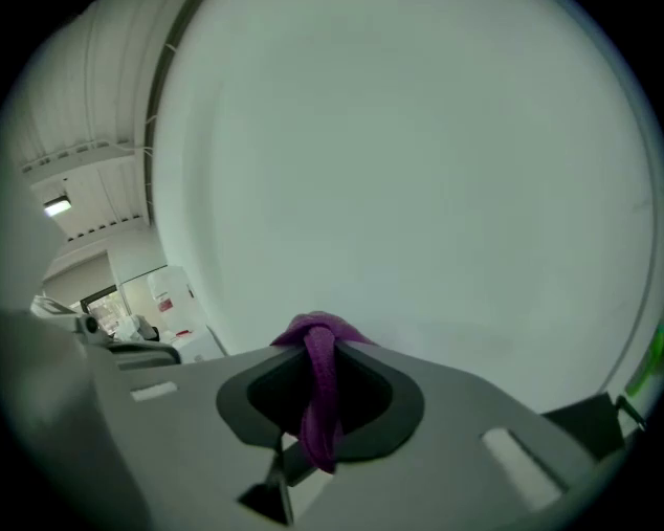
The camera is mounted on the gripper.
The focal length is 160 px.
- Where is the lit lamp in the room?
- The lit lamp is on the pale ceiling, above the window in the background.
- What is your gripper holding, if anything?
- A purple cloth.
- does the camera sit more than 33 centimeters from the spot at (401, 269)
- no
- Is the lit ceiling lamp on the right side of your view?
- No, the lit ceiling lamp is on the left side.
